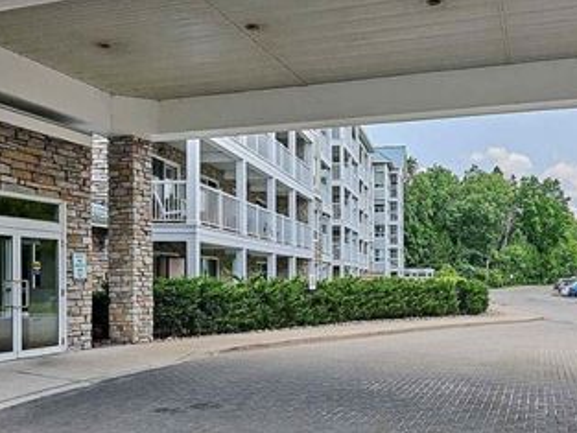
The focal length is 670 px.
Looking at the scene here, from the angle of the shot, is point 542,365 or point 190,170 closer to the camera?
point 542,365

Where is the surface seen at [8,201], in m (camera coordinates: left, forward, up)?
(4.35, 11.18, 0.20)

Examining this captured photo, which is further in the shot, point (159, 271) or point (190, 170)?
point (159, 271)

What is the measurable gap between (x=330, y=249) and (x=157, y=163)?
1931 cm

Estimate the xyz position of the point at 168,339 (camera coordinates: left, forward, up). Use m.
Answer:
(2.48, 14.37, -2.62)

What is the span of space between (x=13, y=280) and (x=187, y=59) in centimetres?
444

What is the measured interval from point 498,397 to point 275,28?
5529mm

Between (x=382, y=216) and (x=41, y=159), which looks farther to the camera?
(x=382, y=216)

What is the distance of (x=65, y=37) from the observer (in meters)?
9.91

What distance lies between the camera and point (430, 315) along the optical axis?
73.4 ft

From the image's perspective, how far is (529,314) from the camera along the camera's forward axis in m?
25.3

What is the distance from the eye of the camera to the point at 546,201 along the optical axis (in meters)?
75.6

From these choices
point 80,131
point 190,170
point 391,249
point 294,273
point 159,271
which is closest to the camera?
point 80,131

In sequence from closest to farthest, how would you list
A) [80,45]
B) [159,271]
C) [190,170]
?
[80,45], [190,170], [159,271]

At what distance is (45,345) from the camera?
39.1 feet

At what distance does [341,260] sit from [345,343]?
26091 mm

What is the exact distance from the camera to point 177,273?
73.4ft

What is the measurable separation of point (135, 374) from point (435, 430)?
5.17 metres

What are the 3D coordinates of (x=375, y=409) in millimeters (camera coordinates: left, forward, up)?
(-964, 7269, -2152)

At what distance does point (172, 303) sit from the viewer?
14990mm

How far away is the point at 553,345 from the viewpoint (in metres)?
14.1

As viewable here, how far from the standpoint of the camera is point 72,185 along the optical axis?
1254cm

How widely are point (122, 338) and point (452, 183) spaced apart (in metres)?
62.7
